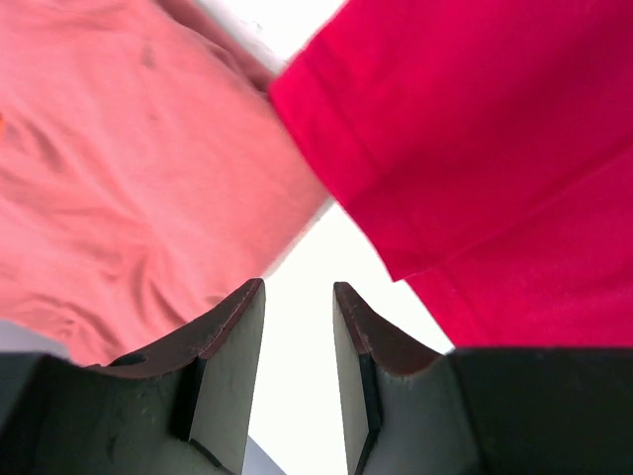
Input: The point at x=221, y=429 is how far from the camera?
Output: 8.6 centimeters
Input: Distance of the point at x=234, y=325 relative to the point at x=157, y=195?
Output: 13.8 centimeters
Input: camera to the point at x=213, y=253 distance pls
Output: 21.1 centimeters
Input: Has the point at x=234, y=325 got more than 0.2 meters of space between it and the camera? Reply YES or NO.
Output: NO
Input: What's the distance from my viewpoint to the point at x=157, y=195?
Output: 21.2 centimeters
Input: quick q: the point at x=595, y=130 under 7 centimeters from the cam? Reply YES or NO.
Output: NO
